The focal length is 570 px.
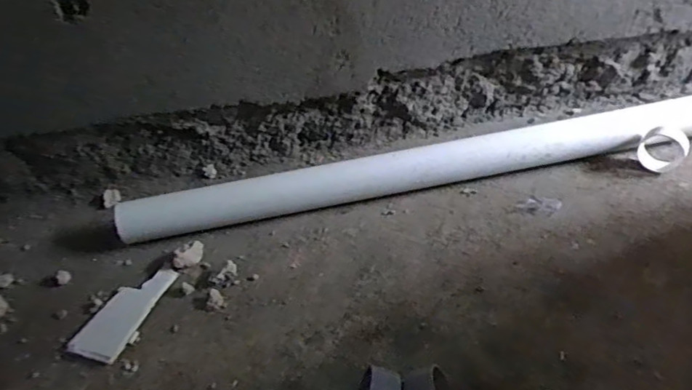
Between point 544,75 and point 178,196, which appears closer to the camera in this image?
point 178,196

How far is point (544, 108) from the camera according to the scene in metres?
1.525

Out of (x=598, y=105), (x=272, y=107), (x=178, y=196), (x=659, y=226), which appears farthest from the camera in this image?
(x=598, y=105)

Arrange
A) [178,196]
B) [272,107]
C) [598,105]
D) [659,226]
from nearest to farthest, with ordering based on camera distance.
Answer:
[659,226], [178,196], [272,107], [598,105]

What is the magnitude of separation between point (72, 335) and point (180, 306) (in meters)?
0.221

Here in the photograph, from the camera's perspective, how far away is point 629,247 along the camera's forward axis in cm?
110.5

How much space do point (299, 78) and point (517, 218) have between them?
0.590 m

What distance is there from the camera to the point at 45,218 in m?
1.406

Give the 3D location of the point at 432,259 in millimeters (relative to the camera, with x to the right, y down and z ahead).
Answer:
(170, 127, 1132)

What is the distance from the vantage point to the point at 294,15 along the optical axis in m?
1.255

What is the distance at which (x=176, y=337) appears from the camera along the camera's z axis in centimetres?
105.8

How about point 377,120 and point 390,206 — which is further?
point 377,120

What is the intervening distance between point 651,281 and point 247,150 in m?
0.940

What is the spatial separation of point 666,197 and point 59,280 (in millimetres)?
1301

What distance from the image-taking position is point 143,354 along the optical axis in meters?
1.043

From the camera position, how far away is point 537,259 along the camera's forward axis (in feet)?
3.591

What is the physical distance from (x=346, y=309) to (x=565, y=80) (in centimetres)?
87.3

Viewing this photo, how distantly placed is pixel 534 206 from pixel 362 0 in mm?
578

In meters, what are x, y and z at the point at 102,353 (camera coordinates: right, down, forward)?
(-0.442, 0.288, 1.041)

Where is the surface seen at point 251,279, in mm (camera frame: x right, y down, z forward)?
(-189, 168, 1147)

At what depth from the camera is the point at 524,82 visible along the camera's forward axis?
1474 millimetres

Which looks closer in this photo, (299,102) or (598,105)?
(299,102)

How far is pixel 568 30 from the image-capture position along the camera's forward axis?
1391 millimetres
